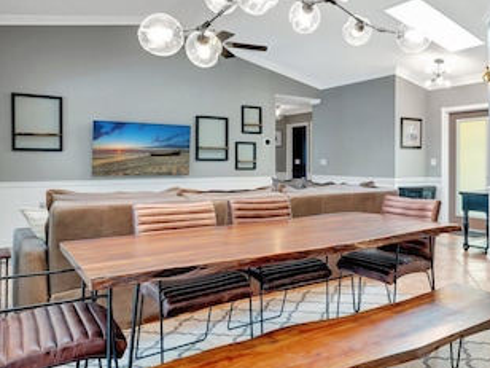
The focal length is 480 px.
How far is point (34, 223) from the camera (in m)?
3.107
